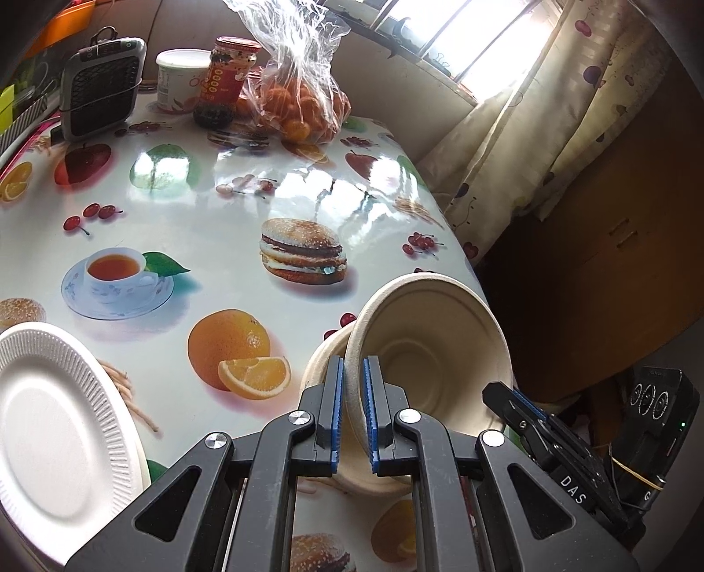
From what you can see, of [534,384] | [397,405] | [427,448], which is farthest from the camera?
[534,384]

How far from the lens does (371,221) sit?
1.154 feet

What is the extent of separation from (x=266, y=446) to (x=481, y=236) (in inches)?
25.38

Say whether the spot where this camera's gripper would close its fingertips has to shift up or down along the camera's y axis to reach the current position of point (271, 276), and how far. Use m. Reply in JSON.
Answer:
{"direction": "up", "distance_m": 0.052}

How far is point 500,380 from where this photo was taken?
0.17 m

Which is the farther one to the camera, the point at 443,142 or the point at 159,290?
the point at 443,142

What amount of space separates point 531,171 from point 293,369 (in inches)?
24.25

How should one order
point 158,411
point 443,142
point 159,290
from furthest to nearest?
point 443,142 > point 159,290 > point 158,411

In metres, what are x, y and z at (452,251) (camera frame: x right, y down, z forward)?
(0.162, -0.069, 0.404)

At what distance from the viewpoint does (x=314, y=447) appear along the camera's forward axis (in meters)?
0.07

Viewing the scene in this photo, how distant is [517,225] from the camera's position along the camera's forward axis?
0.88 metres

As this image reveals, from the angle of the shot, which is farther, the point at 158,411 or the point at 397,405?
the point at 158,411

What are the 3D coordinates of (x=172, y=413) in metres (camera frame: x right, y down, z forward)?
(-0.121, 0.080, 0.141)

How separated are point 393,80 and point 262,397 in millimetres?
711

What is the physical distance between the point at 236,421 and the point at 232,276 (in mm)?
119

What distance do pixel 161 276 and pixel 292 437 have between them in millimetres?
184

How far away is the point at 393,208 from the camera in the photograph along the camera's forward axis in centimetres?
39.6

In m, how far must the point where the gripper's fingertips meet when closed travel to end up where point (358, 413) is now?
0.02

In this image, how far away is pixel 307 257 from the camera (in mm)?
268

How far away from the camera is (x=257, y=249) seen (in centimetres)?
24.2

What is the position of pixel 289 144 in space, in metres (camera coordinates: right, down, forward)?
(-0.091, -0.227, 0.357)

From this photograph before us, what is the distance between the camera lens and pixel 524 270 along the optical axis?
2.821ft

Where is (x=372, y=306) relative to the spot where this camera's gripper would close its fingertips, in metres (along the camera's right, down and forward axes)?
(0.012, -0.029, 0.011)

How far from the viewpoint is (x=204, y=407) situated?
15.6 cm

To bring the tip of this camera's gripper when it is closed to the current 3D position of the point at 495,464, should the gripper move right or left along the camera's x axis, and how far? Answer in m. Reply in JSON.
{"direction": "right", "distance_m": 0.039}

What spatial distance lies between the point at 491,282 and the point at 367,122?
756 millimetres

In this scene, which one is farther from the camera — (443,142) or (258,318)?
(443,142)
